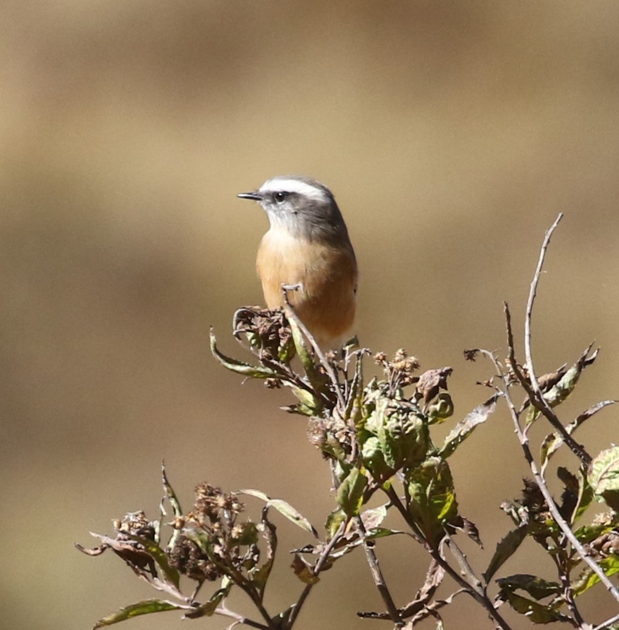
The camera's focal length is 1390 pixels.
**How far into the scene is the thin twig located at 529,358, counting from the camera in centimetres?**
51.2

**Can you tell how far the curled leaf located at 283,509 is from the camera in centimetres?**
52.2

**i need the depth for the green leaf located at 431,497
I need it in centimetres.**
50.5

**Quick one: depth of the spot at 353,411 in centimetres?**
50.0

